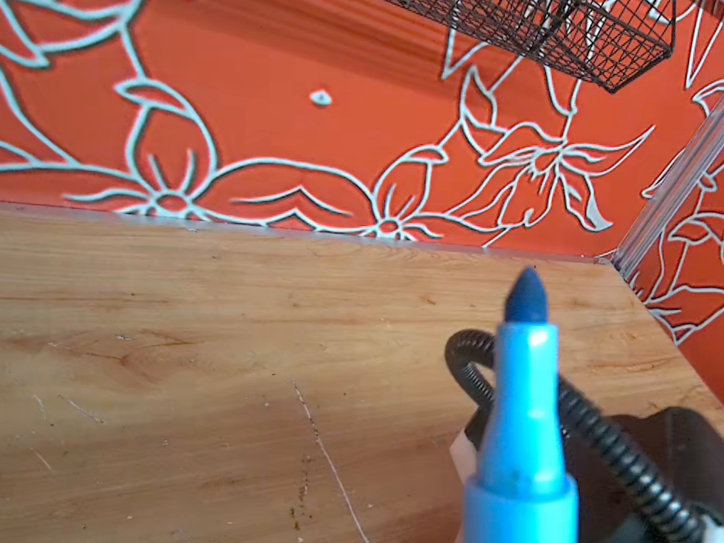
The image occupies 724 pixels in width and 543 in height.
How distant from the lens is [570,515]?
5.7 centimetres

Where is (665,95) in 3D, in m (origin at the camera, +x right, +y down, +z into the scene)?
(0.420, -0.233, 0.659)

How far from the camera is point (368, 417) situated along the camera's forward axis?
44.8 centimetres

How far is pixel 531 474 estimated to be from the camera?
0.188ft

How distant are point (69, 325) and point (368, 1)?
351 millimetres

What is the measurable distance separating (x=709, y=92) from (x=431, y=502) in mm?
674

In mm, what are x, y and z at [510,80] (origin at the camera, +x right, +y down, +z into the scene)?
(173, -205, 590)

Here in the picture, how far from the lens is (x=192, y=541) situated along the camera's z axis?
1.132ft

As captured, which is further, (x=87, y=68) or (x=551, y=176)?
(x=551, y=176)

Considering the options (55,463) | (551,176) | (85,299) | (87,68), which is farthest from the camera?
(551,176)

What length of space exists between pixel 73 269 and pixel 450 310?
1.116 ft

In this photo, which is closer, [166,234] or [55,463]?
[55,463]

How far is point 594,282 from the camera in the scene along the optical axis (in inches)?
29.22

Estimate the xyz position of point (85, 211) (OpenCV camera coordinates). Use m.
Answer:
(-0.237, -0.046, 0.557)

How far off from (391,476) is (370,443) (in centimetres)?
3.2

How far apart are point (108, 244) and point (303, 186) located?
0.619ft

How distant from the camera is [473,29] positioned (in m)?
0.50

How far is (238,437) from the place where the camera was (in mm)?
406

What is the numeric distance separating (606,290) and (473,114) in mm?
335

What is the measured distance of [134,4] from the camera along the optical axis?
0.48 meters

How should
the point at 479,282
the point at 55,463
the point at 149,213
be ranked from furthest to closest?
the point at 479,282, the point at 149,213, the point at 55,463

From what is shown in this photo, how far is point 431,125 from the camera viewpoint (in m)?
0.60
